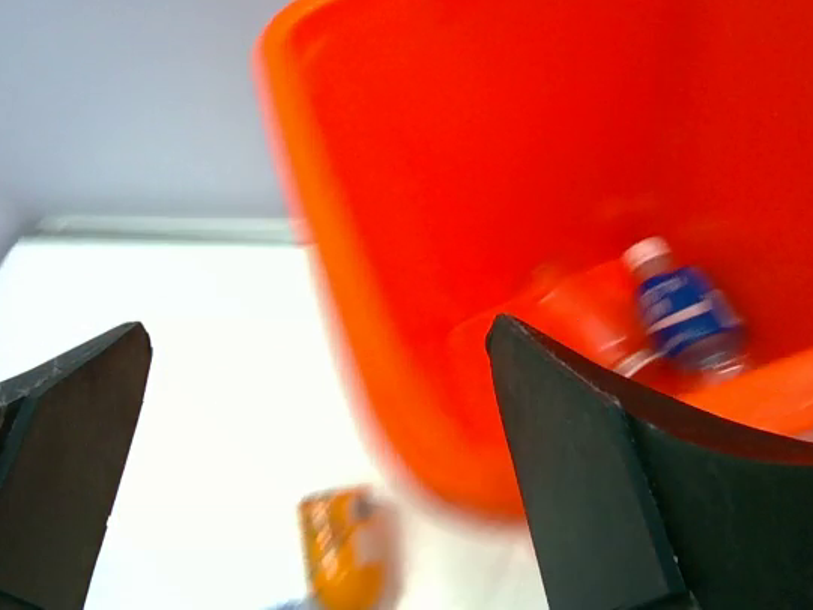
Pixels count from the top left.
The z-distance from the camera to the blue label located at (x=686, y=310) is 43.2 cm.
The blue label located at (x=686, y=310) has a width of 5.8 cm.
